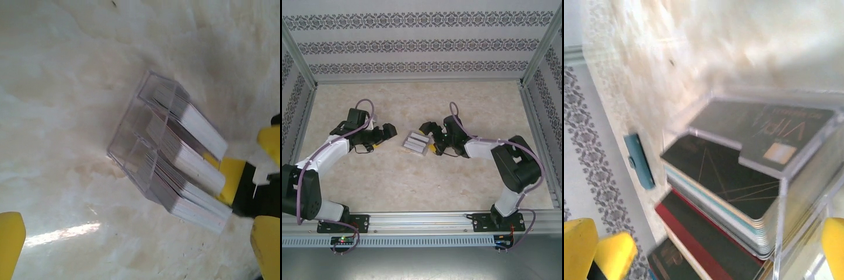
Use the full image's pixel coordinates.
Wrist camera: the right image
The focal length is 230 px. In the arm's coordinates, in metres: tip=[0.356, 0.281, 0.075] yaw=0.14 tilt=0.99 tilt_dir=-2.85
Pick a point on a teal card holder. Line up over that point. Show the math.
Teal card holder: at (640, 159)
Where the gripper would land: (808, 171)
Gap right in the picture ≈ -0.285 m
Gap up in the picture ≈ -0.165 m (measured parallel to the ground, though from here the point appears above the landing spot)
Picture right, in the arm's axes = (cos(yaw), sin(yaw)) = (cos(0.14), sin(0.14)) = (0.990, 0.140)
Picture up, in the arm's axes = (-sin(yaw), cos(yaw)) = (-0.140, 0.990)
Move = gap right * picture right + gap up * picture up = -0.285 * (0.990, 0.140) + (-0.165) * (-0.140, 0.990) = (-0.259, -0.203) m
Target = tip + move = (0.356, 0.281) + (-0.259, -0.203) = (0.097, 0.078) m
Length of the move = sqrt((-0.259)^2 + (-0.203)^2) = 0.329 m
Lined up before moving (within 0.02 m)? 0.329 >= 0.02, so no
